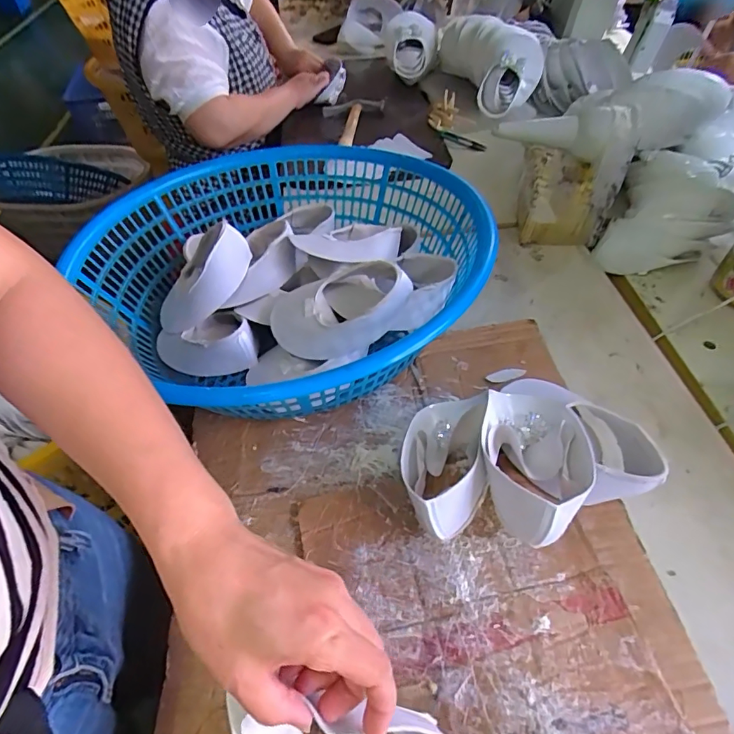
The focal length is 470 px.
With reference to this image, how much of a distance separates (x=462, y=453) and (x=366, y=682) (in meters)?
0.28

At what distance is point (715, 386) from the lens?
1.967ft

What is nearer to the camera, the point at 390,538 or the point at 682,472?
the point at 390,538

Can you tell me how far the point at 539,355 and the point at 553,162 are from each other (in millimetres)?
317

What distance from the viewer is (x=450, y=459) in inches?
19.48

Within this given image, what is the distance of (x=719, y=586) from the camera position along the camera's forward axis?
0.44m

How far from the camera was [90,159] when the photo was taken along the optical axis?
6.386 ft

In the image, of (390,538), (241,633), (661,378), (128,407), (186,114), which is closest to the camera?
(241,633)

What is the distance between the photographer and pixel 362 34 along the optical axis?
1355 mm

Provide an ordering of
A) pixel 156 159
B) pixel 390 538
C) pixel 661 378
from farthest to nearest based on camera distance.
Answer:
1. pixel 156 159
2. pixel 661 378
3. pixel 390 538

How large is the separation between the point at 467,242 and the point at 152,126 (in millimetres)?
814

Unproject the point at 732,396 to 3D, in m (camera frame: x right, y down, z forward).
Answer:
(0.453, 0.037, 0.583)

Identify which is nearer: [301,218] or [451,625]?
[451,625]

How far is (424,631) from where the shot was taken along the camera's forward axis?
1.301ft

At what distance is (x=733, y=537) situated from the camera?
18.35 inches

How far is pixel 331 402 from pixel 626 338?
0.41 metres

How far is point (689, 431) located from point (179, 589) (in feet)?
1.84

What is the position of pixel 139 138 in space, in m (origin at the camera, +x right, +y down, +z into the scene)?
(-0.768, -0.772, 1.591)

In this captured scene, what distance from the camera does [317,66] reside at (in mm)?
1098

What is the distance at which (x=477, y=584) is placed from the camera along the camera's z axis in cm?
41.5

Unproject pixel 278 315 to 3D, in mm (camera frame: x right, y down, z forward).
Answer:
(-105, -62, 561)

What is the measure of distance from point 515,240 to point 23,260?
2.282 ft
